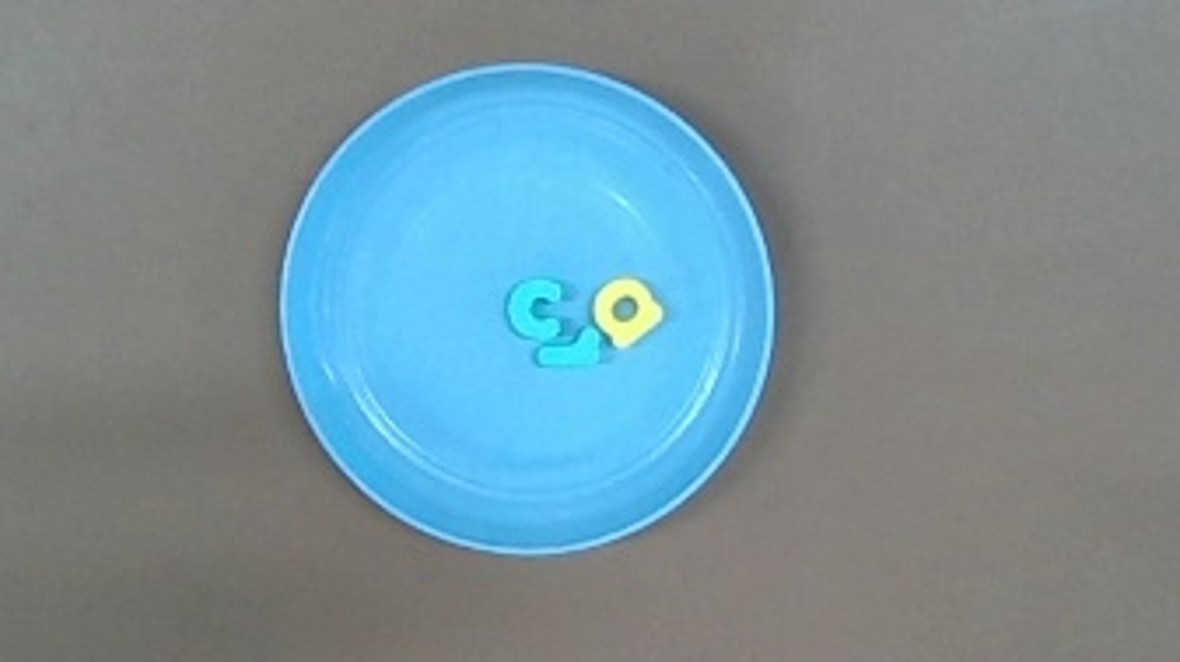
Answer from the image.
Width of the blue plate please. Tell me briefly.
Approximately 0.196 m.
